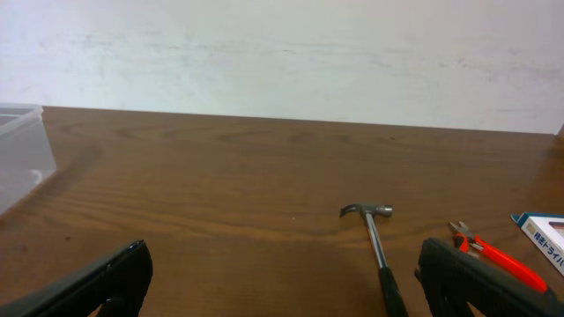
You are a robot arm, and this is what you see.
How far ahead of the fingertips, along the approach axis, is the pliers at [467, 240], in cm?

17.7 centimetres

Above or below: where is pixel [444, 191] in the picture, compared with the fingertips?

Above

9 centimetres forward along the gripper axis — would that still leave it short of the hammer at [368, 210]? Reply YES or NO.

YES

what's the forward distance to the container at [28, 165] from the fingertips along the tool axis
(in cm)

24.9 centimetres

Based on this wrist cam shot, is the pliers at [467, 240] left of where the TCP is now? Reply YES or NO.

NO

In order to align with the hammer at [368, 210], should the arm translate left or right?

Right

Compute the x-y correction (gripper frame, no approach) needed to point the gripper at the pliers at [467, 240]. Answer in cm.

Right: 20.7 centimetres and down: 14.3 centimetres

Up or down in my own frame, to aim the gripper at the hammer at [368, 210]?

Down

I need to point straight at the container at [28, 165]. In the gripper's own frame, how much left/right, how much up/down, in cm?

Left: 32.1 centimetres and down: 8.9 centimetres

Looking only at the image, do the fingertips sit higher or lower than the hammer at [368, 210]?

Lower

